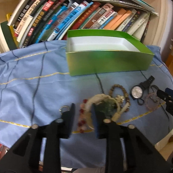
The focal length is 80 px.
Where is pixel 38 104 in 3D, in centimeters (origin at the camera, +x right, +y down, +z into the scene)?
(-11.0, 4.3, 16.0)

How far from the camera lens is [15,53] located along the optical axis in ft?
0.805

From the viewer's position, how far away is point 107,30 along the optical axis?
0.965ft

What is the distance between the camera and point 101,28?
0.299 m

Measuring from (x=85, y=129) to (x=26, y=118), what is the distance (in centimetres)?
13.3

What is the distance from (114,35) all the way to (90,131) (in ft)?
1.288

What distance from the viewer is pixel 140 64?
217mm

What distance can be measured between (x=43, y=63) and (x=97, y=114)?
25.6cm

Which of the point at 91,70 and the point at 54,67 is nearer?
the point at 91,70

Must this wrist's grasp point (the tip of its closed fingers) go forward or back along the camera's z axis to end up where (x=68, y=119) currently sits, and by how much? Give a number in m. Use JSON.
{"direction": "back", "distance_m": 0.052}

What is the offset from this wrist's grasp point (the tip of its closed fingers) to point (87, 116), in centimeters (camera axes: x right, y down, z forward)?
(0.8, 1.9, -0.1)

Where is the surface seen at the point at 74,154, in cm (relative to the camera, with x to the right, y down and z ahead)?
(-1.9, 12.2, 10.8)

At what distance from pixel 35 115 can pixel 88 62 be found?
0.171m

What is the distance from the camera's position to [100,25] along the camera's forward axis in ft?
0.924

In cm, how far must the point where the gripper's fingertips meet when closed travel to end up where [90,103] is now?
1.4

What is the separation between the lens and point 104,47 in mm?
325

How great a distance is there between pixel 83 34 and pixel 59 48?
4.78 inches

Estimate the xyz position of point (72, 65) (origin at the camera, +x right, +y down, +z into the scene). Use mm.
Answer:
(-33, -50, 187)

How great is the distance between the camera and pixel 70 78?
21.5cm

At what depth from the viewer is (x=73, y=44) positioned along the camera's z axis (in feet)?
1.081

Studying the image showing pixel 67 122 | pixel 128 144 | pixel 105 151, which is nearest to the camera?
pixel 128 144

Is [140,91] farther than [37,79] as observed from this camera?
No

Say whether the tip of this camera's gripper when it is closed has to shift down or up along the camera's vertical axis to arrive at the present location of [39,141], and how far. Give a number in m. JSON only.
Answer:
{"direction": "down", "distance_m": 0.018}

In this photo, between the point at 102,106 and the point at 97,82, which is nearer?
the point at 102,106

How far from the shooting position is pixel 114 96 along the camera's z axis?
0.185 metres

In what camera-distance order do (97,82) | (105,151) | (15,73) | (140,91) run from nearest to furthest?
(105,151)
(140,91)
(97,82)
(15,73)

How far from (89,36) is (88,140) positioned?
0.371 metres
